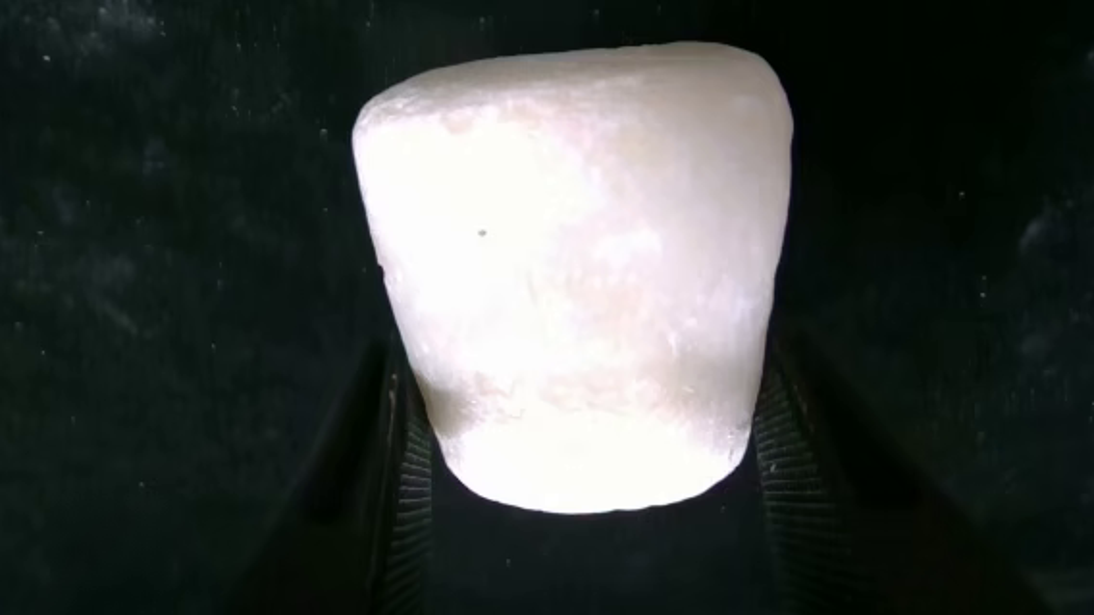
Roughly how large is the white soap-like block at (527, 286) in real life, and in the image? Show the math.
Actual span: about 6.1 cm
Edge pixels: (389, 298), (775, 265)
Apparent span = sqrt((775 - 389)^2 + (298 - 265)^2) = 387 px
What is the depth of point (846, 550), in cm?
7.9
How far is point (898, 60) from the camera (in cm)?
8.9
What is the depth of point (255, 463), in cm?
15.0
